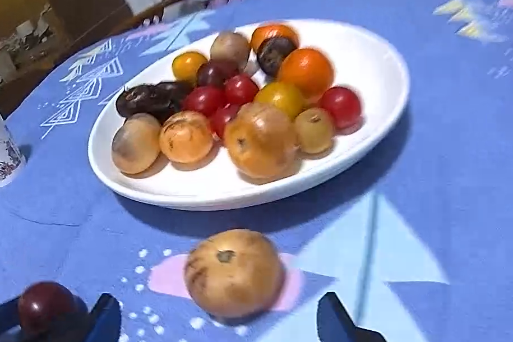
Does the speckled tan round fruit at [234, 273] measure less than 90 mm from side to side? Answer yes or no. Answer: yes
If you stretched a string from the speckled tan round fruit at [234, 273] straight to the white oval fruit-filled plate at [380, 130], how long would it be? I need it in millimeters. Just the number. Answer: 111
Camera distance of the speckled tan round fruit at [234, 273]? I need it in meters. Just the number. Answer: 0.152
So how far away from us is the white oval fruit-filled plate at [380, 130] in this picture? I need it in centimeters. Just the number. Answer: 17.3
